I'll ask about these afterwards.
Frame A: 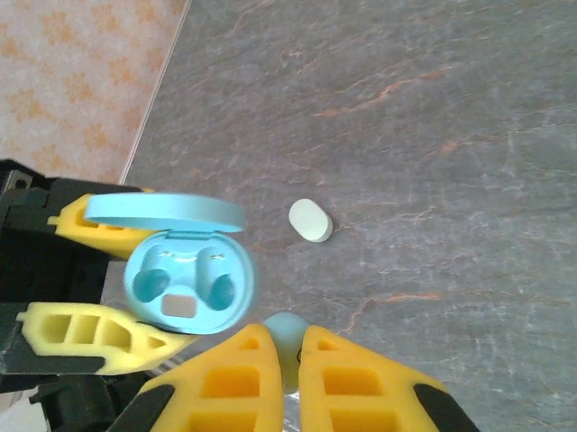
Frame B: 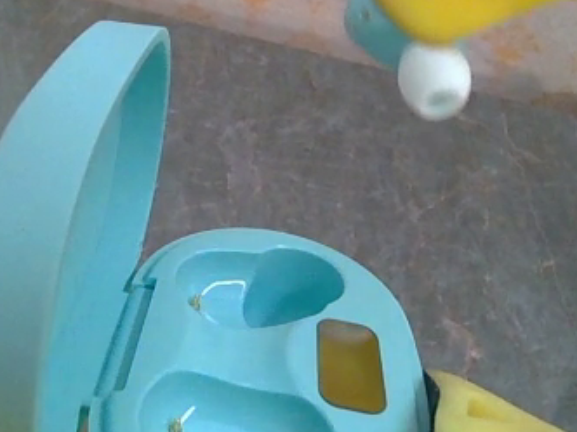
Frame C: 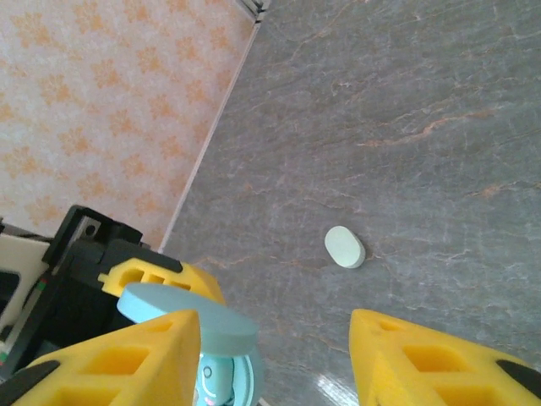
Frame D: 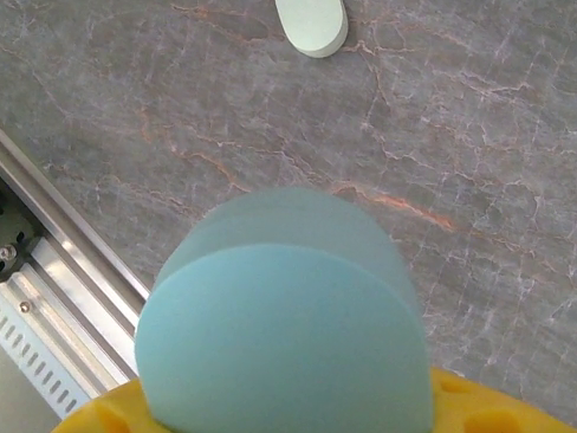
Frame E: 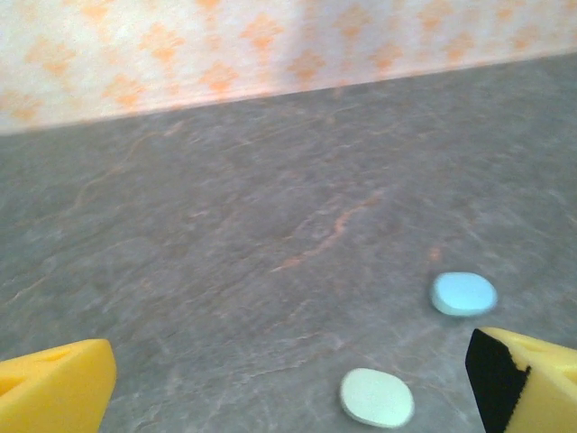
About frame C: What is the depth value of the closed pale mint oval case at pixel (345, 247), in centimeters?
~43 centimetres.
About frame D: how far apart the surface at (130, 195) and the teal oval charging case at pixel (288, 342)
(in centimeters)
~34 centimetres.
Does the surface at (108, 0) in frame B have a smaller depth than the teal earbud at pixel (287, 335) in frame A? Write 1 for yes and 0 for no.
0
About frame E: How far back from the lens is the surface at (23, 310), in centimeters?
~35 centimetres.
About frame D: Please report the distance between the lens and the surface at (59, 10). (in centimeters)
~39 centimetres.
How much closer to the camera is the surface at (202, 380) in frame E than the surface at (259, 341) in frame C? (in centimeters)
18 centimetres.
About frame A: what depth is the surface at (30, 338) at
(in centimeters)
~13 centimetres.
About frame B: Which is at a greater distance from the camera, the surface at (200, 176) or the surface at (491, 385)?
The surface at (200, 176).
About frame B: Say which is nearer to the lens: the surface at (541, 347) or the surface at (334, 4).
The surface at (541, 347).
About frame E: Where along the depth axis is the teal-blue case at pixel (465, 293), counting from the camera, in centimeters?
~35 centimetres.
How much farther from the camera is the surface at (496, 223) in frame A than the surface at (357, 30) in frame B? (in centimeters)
24 centimetres.
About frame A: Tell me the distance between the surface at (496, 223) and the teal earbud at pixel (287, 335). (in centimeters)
~35 centimetres.
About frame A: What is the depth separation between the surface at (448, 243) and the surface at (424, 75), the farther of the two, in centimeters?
~6 centimetres.
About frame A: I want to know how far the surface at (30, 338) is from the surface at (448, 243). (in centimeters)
~36 centimetres.
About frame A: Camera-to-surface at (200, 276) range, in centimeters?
~14 centimetres.
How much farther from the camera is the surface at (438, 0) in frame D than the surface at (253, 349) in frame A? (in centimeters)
21 centimetres.
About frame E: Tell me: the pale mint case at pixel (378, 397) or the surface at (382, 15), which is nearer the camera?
The pale mint case at pixel (378, 397).
